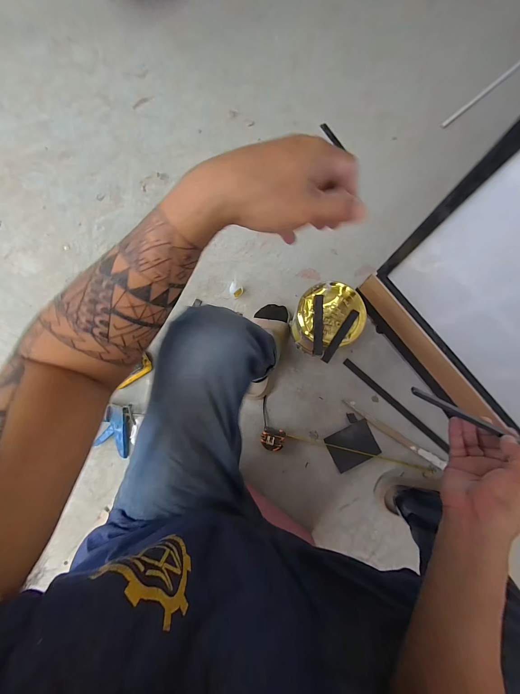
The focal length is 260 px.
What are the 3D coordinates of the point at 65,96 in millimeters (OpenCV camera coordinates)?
(-749, -964, 1017)

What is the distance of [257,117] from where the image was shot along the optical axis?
969mm

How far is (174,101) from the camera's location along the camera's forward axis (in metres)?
0.972

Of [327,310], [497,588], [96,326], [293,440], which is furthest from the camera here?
[293,440]

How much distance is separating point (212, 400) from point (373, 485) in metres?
0.657

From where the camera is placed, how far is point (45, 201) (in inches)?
36.67

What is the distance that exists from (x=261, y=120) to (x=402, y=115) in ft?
1.590

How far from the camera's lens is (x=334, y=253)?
87.1cm

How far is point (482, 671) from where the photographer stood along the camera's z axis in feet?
0.859

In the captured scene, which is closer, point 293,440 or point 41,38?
point 293,440

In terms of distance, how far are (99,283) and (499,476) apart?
0.462 metres

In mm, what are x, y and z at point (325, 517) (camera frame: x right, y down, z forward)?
(186, 484, 750)

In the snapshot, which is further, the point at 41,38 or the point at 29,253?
the point at 41,38

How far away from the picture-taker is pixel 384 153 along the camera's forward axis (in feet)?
3.153

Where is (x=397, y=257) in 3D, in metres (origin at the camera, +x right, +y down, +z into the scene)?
(0.286, -0.186, 0.548)

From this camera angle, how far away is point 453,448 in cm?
37.2

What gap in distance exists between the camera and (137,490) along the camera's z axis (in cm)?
35.5

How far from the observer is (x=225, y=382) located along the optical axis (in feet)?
1.082

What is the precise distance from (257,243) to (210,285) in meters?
0.209

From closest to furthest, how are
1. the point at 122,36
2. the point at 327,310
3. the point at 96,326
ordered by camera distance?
the point at 96,326 < the point at 327,310 < the point at 122,36

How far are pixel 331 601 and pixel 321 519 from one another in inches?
16.46

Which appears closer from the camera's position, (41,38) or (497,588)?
(497,588)

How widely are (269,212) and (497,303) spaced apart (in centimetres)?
49.5
